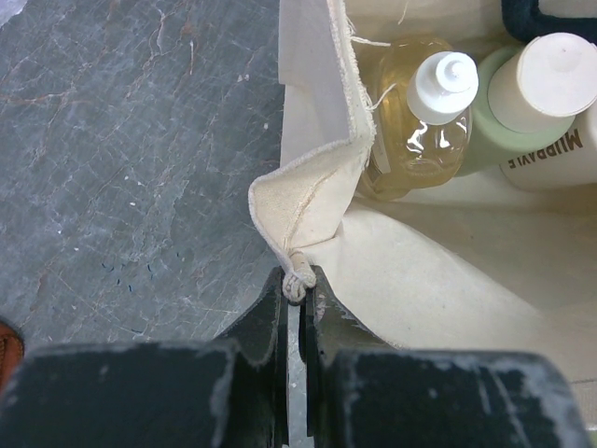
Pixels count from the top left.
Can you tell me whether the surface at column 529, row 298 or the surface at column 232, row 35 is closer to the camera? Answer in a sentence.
It looks like the surface at column 529, row 298 is nearer.
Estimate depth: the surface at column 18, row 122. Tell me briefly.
Roughly 36 cm.
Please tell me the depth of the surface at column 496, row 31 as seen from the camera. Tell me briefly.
Approximately 23 cm.
